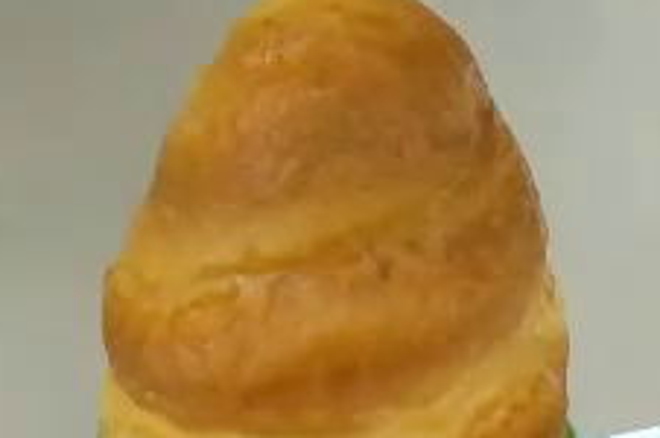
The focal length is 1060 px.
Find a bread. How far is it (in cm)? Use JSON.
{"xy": [334, 319], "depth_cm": 9.6}
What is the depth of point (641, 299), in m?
0.455
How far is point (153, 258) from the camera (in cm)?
10.4
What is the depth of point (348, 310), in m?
0.096
